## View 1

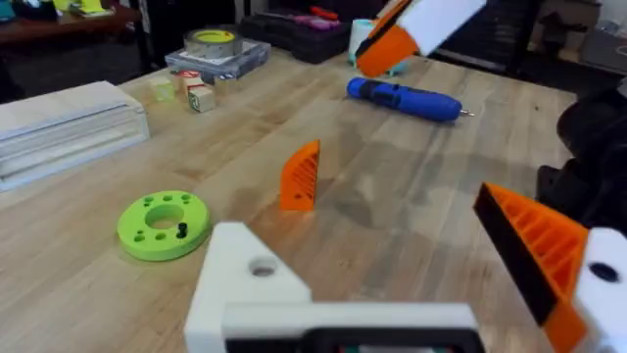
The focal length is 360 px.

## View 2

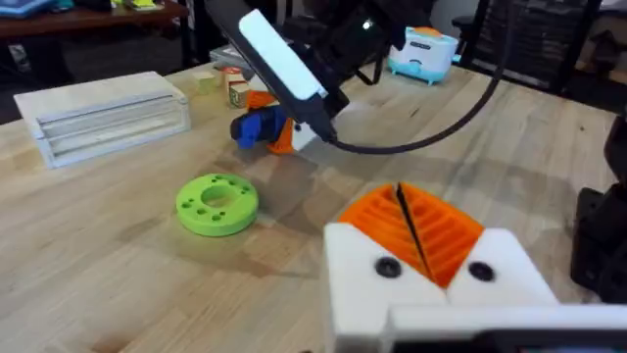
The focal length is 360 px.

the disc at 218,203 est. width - 87 mm.
